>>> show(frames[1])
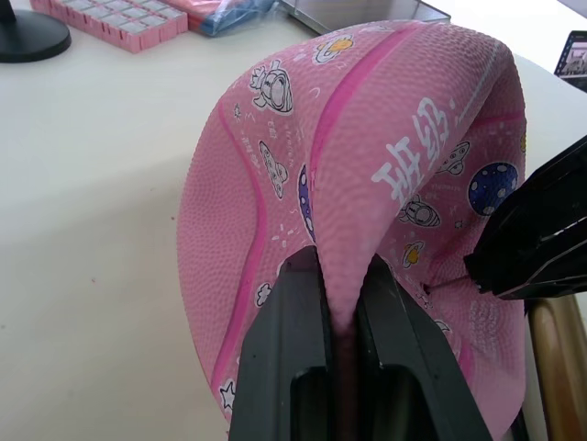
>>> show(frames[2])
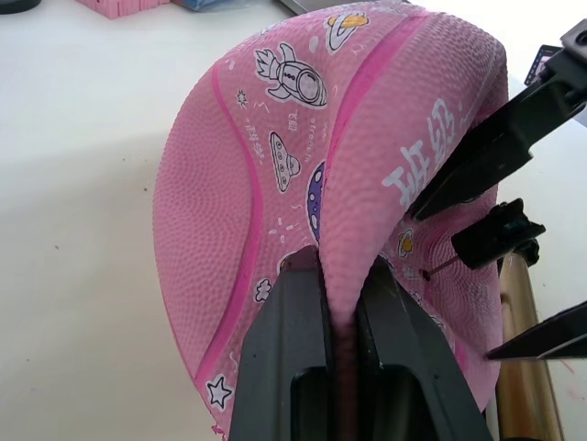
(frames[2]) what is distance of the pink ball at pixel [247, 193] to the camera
13 cm

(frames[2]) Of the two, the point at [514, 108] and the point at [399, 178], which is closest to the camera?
The point at [399, 178]

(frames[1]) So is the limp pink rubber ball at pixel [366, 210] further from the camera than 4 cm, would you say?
Yes

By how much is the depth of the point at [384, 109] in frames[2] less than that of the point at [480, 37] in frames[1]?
2 cm

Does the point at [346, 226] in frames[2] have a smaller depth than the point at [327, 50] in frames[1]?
Yes

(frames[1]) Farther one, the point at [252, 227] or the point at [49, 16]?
The point at [49, 16]

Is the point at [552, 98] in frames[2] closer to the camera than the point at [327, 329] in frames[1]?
No

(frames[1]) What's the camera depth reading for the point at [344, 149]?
7 cm

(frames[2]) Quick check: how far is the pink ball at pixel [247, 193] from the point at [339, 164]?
6 cm

